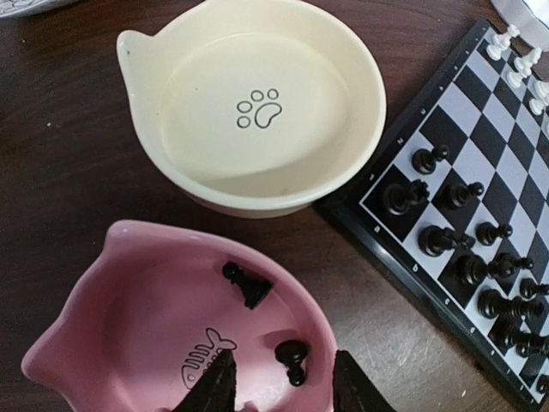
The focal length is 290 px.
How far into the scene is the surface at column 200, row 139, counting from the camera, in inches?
~5.7 inches.

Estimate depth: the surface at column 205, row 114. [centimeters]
~14.8 centimeters.

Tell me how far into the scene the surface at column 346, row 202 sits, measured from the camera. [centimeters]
~14.6 centimeters.

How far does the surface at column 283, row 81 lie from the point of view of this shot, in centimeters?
~15.7 centimeters.

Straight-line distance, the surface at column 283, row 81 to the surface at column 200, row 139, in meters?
~0.060 meters.

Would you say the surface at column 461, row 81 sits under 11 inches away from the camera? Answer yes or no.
Yes.

